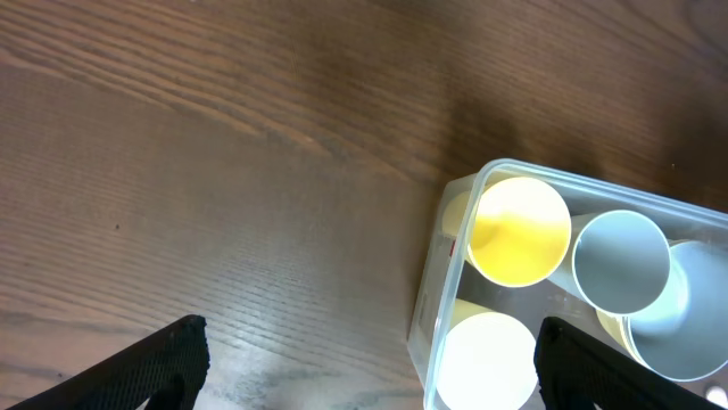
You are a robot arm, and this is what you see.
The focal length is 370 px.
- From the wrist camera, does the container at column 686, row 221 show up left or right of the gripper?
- right
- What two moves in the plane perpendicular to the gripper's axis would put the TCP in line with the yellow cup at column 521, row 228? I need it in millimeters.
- 127 millimeters to the right, then 77 millimeters down
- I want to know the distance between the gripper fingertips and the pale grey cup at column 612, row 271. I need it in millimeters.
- 285 millimeters
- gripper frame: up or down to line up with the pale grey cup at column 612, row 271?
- down
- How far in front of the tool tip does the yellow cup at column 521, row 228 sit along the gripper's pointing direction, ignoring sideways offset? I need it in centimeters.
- 19.3 centimeters
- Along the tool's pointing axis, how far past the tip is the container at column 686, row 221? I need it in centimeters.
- 16.7 centimeters
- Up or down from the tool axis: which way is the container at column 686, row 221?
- down
